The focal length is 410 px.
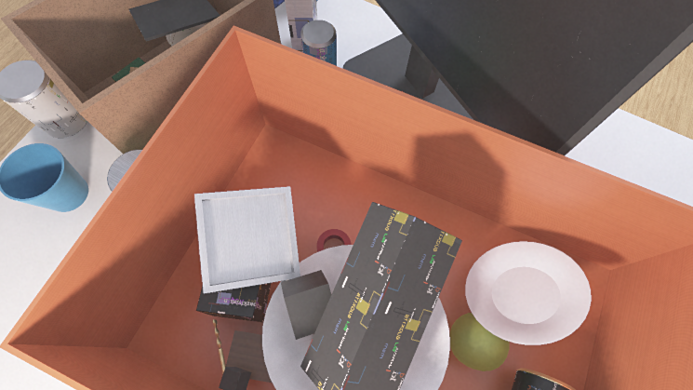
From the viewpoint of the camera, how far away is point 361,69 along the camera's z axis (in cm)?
73.5

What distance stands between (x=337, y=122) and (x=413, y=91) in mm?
202

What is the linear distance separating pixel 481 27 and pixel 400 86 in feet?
0.819

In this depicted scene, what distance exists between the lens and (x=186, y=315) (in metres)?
0.586

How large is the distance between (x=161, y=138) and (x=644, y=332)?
1.976 ft

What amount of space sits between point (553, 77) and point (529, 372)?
0.355 meters

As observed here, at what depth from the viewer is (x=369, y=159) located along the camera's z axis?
2.115 feet

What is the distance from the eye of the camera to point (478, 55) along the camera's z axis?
51.1 centimetres

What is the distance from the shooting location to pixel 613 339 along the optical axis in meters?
0.540

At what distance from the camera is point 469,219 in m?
0.643

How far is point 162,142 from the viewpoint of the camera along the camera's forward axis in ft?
1.494

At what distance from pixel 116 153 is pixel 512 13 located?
61.5cm

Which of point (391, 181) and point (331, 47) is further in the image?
point (391, 181)

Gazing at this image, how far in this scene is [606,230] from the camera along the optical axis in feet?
1.720

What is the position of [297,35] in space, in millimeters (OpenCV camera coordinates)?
(-78, -252, 652)

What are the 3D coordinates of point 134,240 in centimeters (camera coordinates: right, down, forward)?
(-24.6, 5.3, 48.2)

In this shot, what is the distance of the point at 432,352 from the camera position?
0.479 m

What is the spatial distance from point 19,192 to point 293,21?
18.27 inches

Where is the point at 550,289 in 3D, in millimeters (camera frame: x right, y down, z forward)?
(265, 122, 531)
